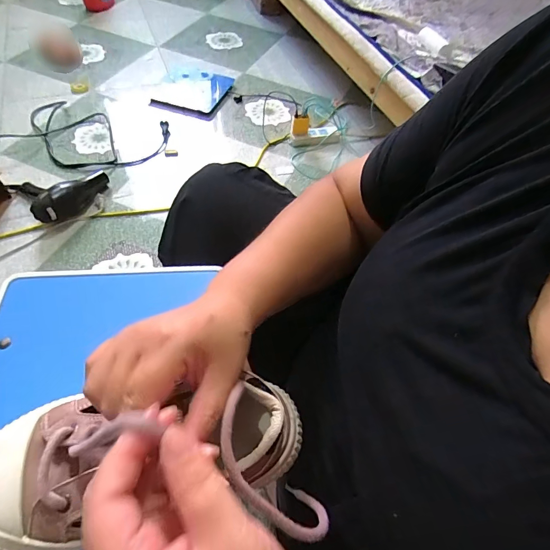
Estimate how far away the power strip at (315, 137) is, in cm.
126.3
